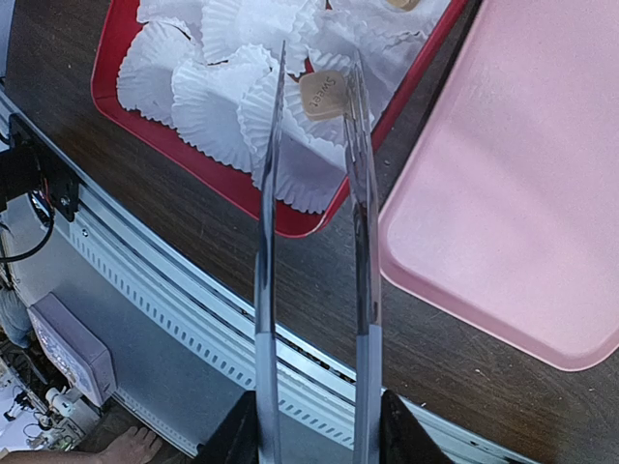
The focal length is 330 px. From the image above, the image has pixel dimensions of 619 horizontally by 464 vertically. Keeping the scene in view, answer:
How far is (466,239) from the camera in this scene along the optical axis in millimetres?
192

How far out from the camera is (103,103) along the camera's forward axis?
0.18m

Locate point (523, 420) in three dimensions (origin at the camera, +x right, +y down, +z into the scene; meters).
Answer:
(0.207, 0.188, 0.240)

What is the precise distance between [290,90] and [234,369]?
29.2 cm

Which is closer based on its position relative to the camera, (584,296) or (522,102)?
(522,102)

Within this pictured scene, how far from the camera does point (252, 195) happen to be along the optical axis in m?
0.18

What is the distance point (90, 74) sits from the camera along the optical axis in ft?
0.78

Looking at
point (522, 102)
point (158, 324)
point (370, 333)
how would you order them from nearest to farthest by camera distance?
point (370, 333) < point (522, 102) < point (158, 324)

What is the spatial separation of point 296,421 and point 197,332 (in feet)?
0.52

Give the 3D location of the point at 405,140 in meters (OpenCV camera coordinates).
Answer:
(0.053, -0.052, 0.182)

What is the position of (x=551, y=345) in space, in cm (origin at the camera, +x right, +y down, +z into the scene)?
(18.4, 9.0, 19.8)

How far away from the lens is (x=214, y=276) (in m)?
0.28

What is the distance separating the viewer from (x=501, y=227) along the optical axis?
18.1 centimetres

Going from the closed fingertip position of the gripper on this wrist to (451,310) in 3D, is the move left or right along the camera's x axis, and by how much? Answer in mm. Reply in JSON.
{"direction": "right", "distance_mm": 91}

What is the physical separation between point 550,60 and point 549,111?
0.097ft

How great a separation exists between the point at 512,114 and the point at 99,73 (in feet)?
0.84

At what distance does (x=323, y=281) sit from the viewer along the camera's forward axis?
0.804ft

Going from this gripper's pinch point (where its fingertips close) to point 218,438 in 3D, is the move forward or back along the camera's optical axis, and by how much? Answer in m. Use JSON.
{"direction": "back", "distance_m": 0.028}

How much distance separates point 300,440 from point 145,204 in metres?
0.34

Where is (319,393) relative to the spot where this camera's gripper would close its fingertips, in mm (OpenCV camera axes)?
(4, 112, 213)

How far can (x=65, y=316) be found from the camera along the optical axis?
1.471 ft

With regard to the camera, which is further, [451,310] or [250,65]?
[451,310]

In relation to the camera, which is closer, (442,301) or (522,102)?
(522,102)

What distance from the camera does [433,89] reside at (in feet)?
0.54

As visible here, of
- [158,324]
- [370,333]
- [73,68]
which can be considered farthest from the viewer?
[158,324]

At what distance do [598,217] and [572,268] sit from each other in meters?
0.04

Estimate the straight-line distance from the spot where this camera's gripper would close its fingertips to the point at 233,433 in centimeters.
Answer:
3.3
